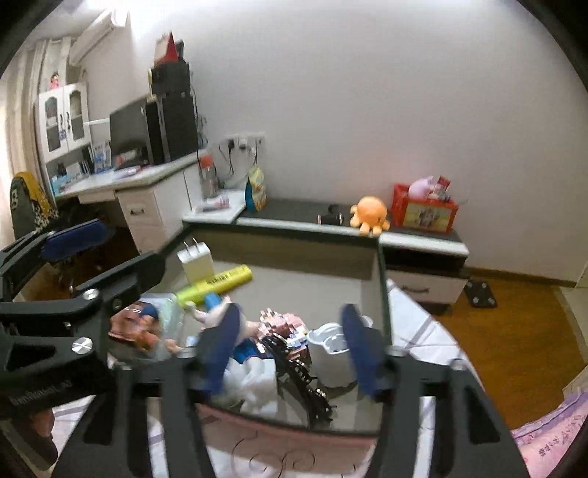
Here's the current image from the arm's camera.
Depth estimate for the spot at pixel [323, 204], please. Roughly is fine. 123 centimetres
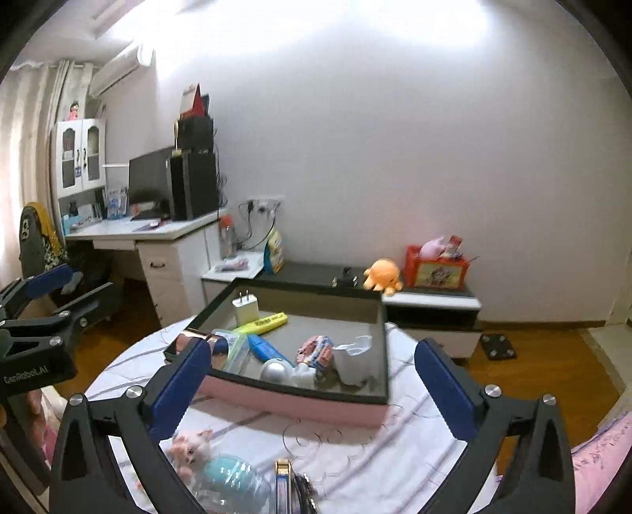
Depth estimate for the spot at pixel [168, 417], please. Roughly is fine. 6 centimetres
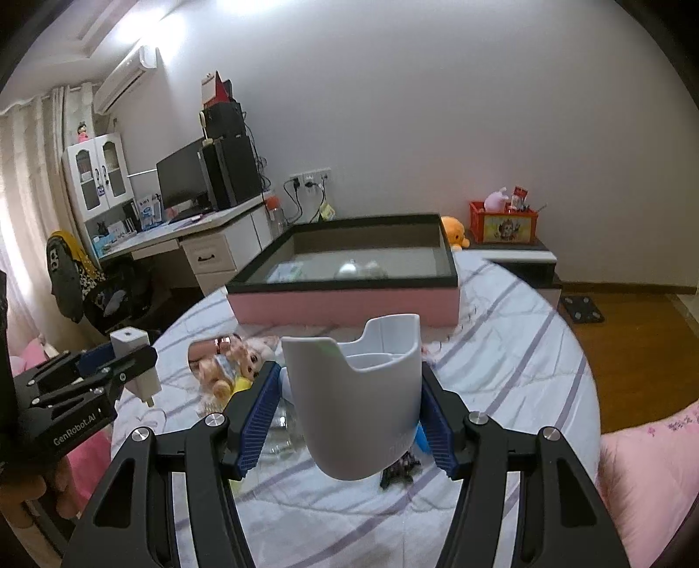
Depth estimate for the spot at pixel [490, 137], please. Roughly is fine. 102 centimetres
